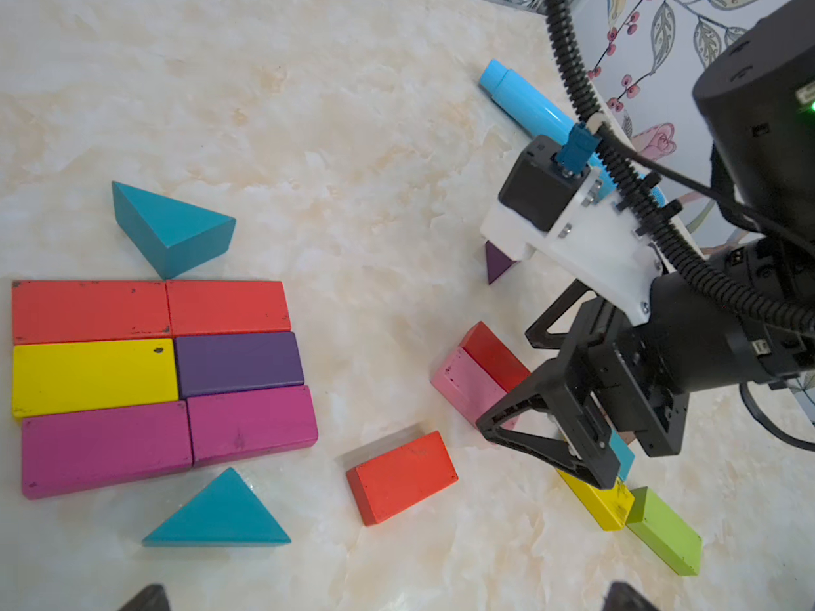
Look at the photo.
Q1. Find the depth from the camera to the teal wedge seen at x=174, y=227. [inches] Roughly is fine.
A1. 9 in

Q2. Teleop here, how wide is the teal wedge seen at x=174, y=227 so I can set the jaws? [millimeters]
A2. 35 mm

